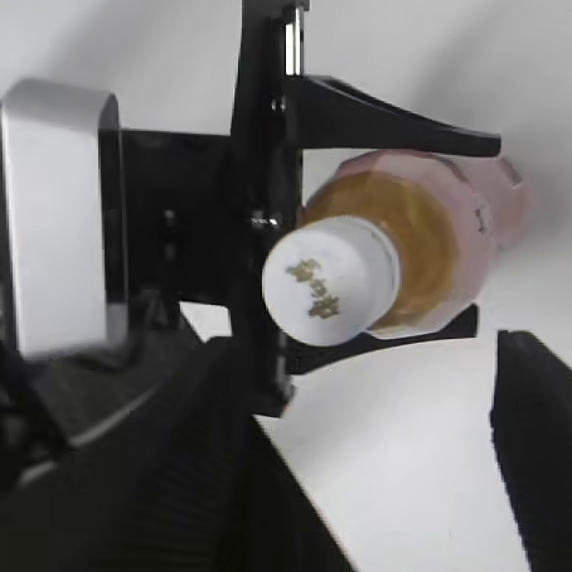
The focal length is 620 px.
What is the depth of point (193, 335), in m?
0.414
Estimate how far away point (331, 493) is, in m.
0.373
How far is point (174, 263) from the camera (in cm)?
20.8
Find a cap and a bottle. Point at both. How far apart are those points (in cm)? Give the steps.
Cap: pixel (331, 281), depth ≈ 13.8 cm
Bottle: pixel (435, 238), depth ≈ 16.8 cm
Offset in the image plane ≈ 2.8 cm
Depth offset = 16.8 − 13.8 = 3.0 cm
Straight-line distance = √(offset in the image plane² + depth offset²) = √(2.8² + 3.0²) = 4.1 cm
